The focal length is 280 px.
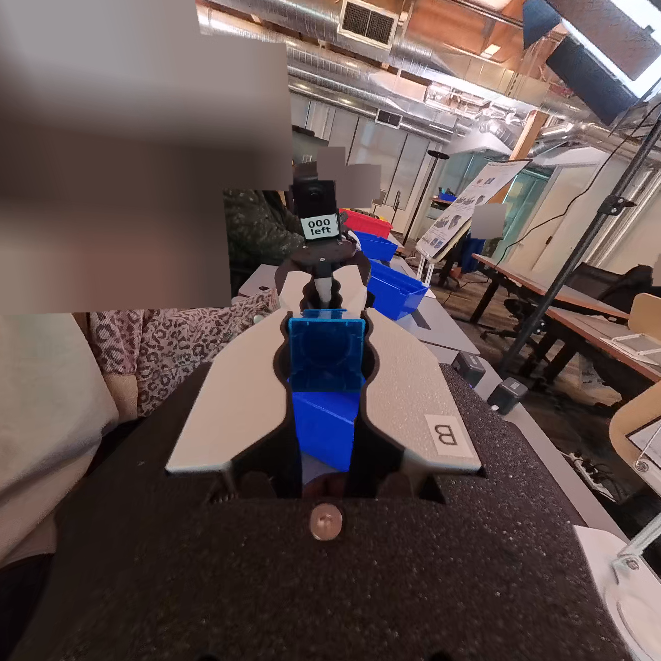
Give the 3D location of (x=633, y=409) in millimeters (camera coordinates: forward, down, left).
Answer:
(360, 102, -394)

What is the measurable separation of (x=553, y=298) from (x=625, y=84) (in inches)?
19.10

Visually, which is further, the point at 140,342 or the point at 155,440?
the point at 140,342

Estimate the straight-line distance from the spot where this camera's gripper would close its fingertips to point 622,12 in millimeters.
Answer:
811

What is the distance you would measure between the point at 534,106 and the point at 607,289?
3.028 metres

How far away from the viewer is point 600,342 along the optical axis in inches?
60.06

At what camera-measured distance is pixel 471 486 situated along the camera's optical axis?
60mm

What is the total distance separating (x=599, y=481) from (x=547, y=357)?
1.628 m

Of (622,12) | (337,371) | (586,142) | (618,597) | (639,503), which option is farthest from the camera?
(586,142)

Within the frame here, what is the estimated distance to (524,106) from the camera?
387.5cm

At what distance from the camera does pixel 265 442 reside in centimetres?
6.8

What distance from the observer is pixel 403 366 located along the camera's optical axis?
0.092 metres

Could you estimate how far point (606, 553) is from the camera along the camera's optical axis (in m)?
0.387

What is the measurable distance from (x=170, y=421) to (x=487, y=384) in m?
0.790

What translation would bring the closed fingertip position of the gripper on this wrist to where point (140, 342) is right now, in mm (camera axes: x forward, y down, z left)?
(183, 23, 223)

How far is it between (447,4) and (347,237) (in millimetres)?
4797

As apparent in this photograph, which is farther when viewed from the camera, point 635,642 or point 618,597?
point 618,597

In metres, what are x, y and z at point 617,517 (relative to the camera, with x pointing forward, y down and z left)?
(1.204, 0.811, -1.245)

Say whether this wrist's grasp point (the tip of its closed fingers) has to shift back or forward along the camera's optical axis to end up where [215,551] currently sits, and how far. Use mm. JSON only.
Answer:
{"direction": "back", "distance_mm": 98}

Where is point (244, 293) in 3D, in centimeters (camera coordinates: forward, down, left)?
(78.1, -10.5, 24.1)

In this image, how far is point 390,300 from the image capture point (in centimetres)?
88.4

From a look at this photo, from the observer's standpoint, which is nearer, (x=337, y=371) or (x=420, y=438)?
(x=420, y=438)

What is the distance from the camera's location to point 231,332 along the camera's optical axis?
365mm

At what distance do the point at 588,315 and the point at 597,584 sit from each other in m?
2.391

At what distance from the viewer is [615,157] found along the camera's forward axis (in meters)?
4.337

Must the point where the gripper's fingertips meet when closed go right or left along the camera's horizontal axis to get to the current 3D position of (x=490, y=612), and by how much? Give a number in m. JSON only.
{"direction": "right", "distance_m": 0.025}

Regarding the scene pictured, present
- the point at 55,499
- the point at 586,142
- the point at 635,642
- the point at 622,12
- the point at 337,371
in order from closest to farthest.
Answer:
the point at 337,371 → the point at 55,499 → the point at 635,642 → the point at 622,12 → the point at 586,142
